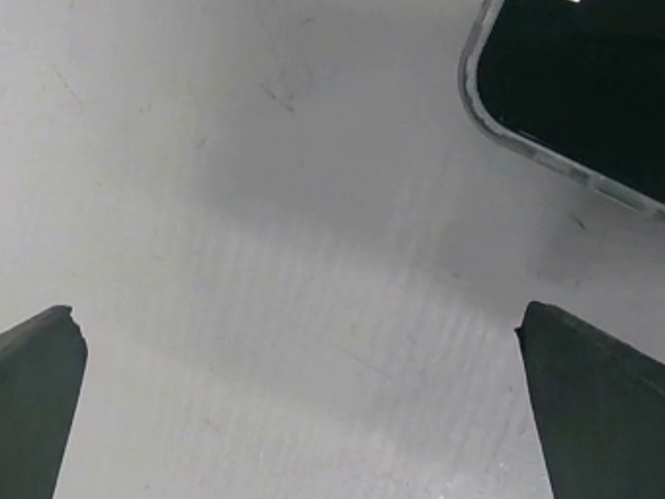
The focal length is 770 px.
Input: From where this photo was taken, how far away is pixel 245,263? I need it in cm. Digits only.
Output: 18.4
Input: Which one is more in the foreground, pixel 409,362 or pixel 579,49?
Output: pixel 579,49
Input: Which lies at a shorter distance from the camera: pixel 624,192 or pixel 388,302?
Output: pixel 624,192
